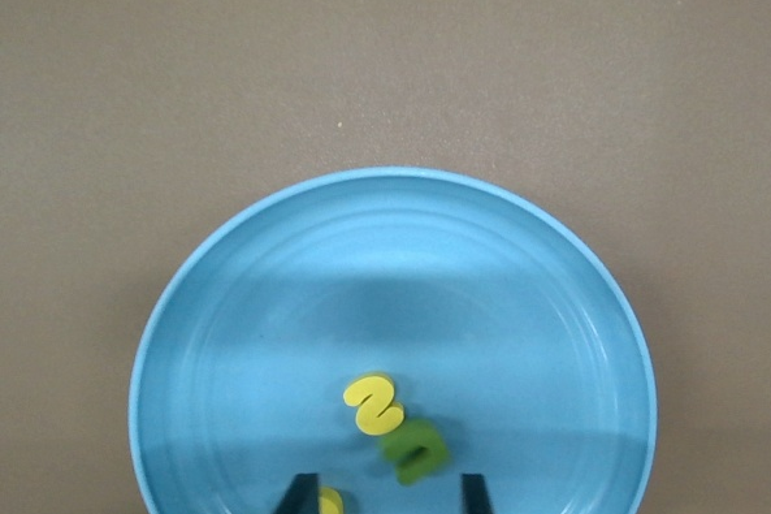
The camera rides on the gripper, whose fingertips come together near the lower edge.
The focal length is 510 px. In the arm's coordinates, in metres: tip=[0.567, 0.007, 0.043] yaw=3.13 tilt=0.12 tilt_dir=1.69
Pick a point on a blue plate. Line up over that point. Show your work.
Blue plate: at (425, 277)
Going straight down, the gripper lands at: (392, 446)
Offset right in the picture: about 0.014 m
Offset up in the picture: about 0.067 m
Picture right, in the arm's axes = (cos(yaw), sin(yaw)) = (cos(3.13), sin(3.13)) = (-1.000, 0.012)
Picture up, in the arm's axes = (-sin(yaw), cos(yaw)) = (-0.012, -1.000)
Move = offset right * picture right + offset up * picture up = 0.014 * (-1.000, 0.012) + 0.067 * (-0.012, -1.000) = (-0.015, -0.067) m
New position = tip + move = (0.567, 0.007) + (-0.015, -0.067) = (0.552, -0.060) m
Distance to move = sqrt((-0.015)^2 + (-0.067)^2) = 0.069 m
Lined up before the move (within 0.02 m)? 0.069 >= 0.02, so no
